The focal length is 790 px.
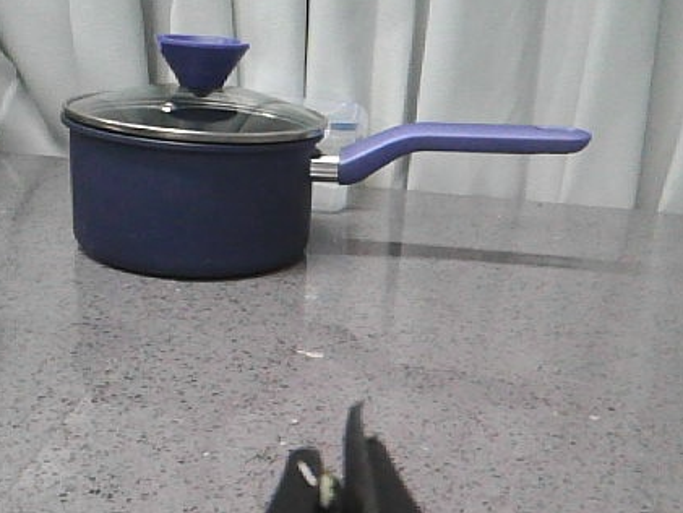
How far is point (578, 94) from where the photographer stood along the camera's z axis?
27.53 inches

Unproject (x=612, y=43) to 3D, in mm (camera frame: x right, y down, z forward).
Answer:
(226, -178, 679)

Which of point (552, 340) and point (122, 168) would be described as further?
point (122, 168)

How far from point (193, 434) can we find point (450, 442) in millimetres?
104

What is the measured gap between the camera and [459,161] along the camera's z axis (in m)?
0.74

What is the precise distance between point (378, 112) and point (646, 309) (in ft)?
1.10

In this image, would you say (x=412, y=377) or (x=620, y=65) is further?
(x=620, y=65)

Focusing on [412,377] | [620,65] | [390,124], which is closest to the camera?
[412,377]

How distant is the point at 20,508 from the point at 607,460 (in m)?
0.22

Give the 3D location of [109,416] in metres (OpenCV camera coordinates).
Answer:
(-0.095, 0.066, 0.324)

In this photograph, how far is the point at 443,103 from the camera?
0.72 metres

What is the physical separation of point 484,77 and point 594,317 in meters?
0.31

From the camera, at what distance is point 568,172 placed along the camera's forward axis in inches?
28.70

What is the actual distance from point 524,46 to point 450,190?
0.14 m

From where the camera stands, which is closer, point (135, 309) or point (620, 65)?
point (135, 309)

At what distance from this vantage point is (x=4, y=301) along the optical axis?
1.411 feet

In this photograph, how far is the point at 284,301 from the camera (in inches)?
17.96

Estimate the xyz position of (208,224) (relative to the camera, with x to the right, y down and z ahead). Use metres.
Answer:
(-0.078, -0.019, 0.468)

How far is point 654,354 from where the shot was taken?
0.42 meters

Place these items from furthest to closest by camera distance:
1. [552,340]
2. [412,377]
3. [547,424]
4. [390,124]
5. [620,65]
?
[390,124] > [620,65] > [552,340] > [412,377] > [547,424]

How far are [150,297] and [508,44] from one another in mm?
411

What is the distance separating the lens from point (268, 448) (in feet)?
1.01

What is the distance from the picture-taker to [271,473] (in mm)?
292
